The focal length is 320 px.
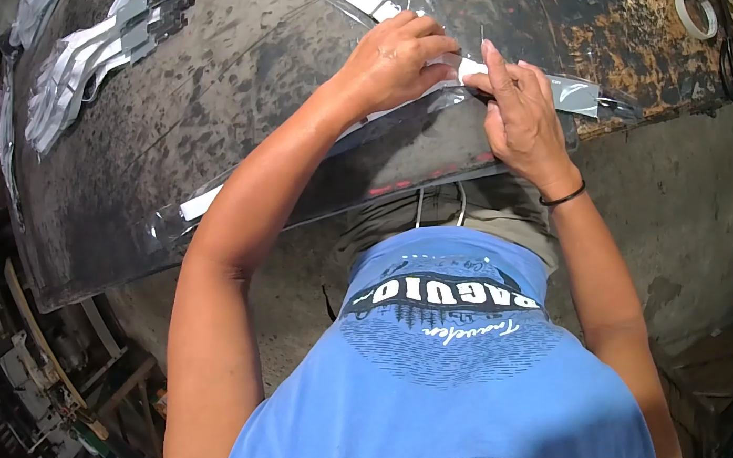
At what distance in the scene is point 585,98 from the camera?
29.1 cm

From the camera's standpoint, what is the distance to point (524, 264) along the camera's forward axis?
0.441 meters

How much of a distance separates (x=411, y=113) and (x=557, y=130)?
0.551 ft

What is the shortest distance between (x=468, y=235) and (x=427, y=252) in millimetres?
91

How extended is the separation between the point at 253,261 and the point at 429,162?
0.222 m

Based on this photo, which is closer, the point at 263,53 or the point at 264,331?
the point at 263,53

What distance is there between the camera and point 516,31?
0.296 m

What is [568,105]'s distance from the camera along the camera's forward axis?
11.74 inches

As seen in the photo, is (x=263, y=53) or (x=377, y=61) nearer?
(x=377, y=61)

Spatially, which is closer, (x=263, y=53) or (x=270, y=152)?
(x=270, y=152)

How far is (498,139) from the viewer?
30.5 centimetres

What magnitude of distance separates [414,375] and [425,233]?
274 millimetres

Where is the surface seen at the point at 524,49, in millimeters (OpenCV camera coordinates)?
(181, -209, 301)

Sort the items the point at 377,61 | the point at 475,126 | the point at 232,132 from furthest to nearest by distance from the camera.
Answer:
1. the point at 232,132
2. the point at 475,126
3. the point at 377,61

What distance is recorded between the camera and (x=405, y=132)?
36.2 cm

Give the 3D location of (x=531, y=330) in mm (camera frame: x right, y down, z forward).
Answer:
(134, 87, 233)

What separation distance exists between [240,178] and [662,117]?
0.543 meters

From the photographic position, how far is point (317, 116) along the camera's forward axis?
28.8cm

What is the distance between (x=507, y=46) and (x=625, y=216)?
45.06 inches

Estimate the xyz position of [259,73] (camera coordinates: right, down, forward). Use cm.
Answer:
(-14.6, -20.3, 37.6)

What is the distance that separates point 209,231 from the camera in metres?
0.278

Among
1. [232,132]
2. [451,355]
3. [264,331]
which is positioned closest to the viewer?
[451,355]

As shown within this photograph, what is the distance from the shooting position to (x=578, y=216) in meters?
0.290
